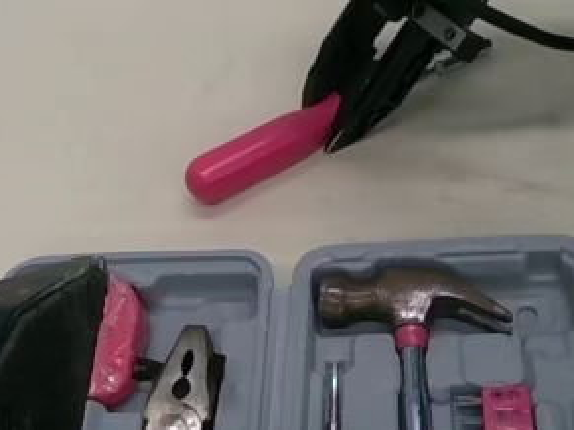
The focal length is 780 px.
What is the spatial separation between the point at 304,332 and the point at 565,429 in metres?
0.098

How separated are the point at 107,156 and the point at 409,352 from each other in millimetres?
195

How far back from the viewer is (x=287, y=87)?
0.410 meters

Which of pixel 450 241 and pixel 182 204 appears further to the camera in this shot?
pixel 182 204

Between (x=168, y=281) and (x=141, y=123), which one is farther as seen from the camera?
(x=141, y=123)

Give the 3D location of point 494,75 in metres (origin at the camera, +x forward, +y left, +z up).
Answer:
(0.391, -0.105, 0.071)

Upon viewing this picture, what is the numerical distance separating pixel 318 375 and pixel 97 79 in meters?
0.236

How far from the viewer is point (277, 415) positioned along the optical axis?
0.277 meters

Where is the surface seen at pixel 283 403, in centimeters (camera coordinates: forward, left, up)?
(27.9, 0.1, -6.7)

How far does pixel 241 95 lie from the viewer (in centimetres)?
41.2

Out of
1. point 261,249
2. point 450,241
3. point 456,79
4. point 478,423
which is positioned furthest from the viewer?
point 456,79

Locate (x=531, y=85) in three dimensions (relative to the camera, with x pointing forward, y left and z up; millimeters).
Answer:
(382, -122, 64)

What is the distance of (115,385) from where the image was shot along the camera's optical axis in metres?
0.298

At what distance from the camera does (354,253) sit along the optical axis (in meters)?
0.312

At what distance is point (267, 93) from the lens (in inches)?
16.13

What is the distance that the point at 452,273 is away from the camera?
30.6cm

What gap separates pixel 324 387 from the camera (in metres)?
0.286

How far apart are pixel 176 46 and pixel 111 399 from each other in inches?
8.79

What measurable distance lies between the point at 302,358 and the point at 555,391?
3.60 inches

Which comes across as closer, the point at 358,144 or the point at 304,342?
the point at 304,342

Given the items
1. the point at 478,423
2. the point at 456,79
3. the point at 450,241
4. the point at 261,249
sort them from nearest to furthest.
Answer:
1. the point at 478,423
2. the point at 450,241
3. the point at 261,249
4. the point at 456,79

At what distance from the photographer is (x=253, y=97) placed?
0.409 metres

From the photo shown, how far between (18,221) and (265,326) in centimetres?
15.3
